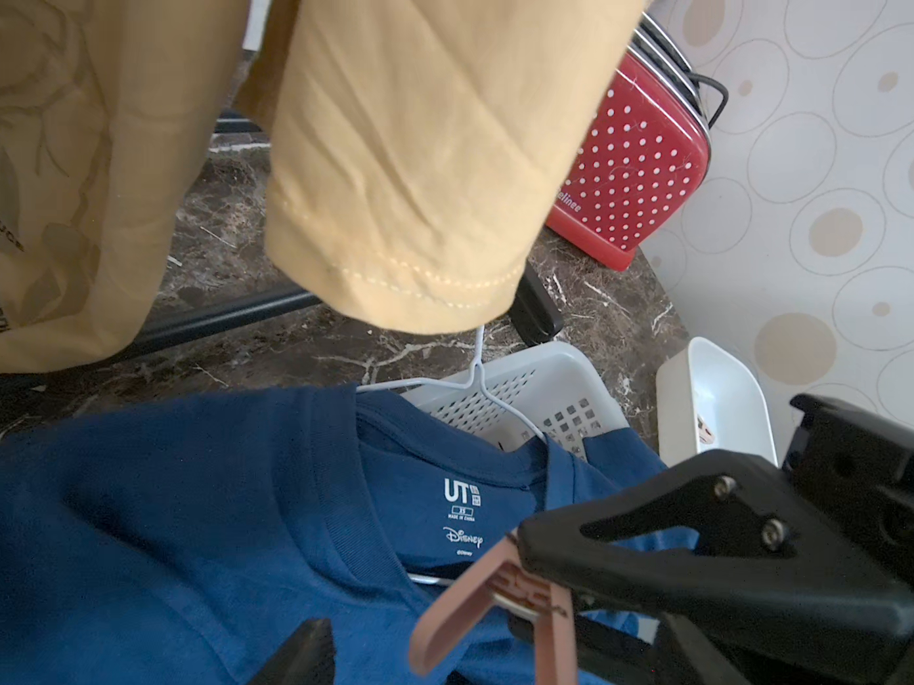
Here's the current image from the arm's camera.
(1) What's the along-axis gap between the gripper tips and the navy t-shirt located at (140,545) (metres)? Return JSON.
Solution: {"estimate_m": 0.062}
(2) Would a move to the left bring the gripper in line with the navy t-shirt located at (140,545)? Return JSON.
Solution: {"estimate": true}
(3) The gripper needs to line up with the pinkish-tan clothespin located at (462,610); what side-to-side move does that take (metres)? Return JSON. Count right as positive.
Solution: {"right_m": -0.008}
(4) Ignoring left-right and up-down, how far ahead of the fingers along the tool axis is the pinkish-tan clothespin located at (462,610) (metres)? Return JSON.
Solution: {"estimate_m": 0.009}
